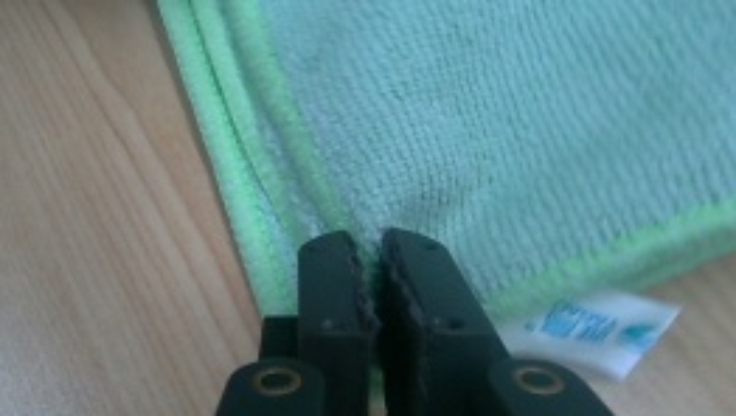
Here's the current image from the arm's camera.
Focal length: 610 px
A string stretched from the cloth located at (563, 91) to the white label located at (599, 327) would measure 0.05 m.
Comparing pixel (122, 99) with the white label located at (599, 327), the object at greater depth is pixel (122, 99).
From the lens, the cloth located at (563, 91) is about 0.12 m away.
